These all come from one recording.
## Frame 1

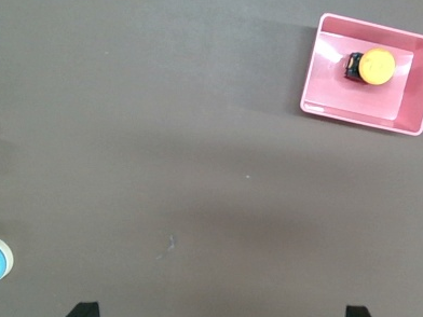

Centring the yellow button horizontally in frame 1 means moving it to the left.
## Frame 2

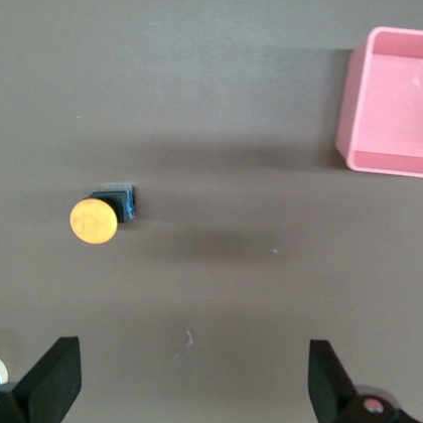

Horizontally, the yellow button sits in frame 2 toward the left.
